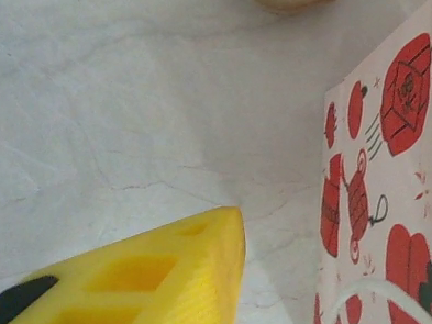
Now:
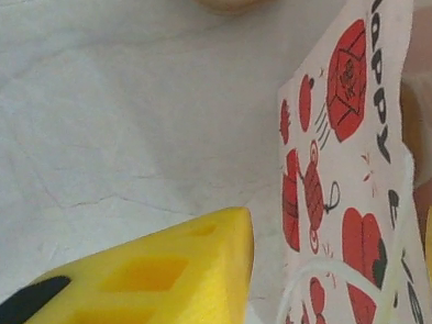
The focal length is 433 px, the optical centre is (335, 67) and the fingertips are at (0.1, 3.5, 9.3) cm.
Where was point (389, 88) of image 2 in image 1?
out of view
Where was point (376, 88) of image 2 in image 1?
out of view
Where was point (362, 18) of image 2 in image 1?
[428, 32]
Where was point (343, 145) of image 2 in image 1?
[395, 159]
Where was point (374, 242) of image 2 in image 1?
[422, 263]
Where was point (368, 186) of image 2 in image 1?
[421, 205]
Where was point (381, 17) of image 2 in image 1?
out of view
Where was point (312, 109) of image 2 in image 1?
[363, 117]
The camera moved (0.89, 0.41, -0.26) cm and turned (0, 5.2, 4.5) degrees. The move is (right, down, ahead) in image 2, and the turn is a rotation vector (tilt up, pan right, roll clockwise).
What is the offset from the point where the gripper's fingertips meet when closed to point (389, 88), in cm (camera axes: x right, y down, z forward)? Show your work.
In image 1: out of view, so can't triangulate
Depth ≈ 13.3 cm
Right of the camera = (x - centre x) × depth / focal length = (389 - 335) × 13.3 / 433 = 1.7 cm
Down from the camera = (y - centre y) × depth / focal length = (88 - 67) × 13.3 / 433 = 0.6 cm
Offset = (right, down, depth) - fingertips = (1.7, 0.6, 13.3) - (0.1, 3.5, 9.3) = (1.6, -2.9, 4.0) cm
If I closed now, would that point be between the fingertips? no
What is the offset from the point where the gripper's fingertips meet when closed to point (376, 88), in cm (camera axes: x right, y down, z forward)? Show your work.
In image 1: out of view, so can't triangulate
Depth ≈ 14.6 cm
Right of the camera = (x - centre x) × depth / focal length = (376 - 335) × 14.6 / 433 = 1.4 cm
Down from the camera = (y - centre y) × depth / focal length = (88 - 67) × 14.6 / 433 = 0.7 cm
Offset = (right, down, depth) - fingertips = (1.4, 0.7, 14.6) - (0.1, 3.5, 9.3) = (1.3, -2.8, 5.3) cm
If I closed now, would that point be between the fingertips? no
